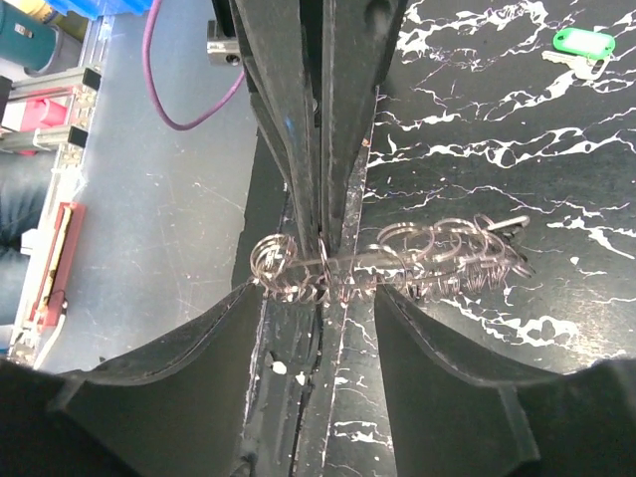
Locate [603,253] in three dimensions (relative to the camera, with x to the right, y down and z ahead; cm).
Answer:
(23.1, 1.2, 31.1)

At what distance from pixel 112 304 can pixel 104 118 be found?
328 millimetres

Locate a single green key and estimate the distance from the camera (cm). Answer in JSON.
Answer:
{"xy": [580, 44], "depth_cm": 34.4}

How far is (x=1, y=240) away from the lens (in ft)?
2.615

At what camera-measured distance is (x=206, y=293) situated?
494 mm

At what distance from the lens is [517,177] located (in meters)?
0.351

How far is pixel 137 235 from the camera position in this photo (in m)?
0.575

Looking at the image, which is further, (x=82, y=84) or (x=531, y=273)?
(x=82, y=84)

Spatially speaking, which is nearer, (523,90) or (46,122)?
(523,90)

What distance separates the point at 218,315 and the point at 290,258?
5.2 centimetres

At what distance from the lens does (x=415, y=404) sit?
89mm

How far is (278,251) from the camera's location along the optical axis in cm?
16.2

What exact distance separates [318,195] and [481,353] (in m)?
0.073

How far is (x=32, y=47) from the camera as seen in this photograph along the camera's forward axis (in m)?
1.690

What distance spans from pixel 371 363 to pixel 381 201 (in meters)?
0.164

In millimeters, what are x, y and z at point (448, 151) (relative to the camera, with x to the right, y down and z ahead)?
(129, -85, 384)

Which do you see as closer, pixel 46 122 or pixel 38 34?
pixel 46 122

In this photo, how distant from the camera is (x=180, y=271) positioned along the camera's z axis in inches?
20.55
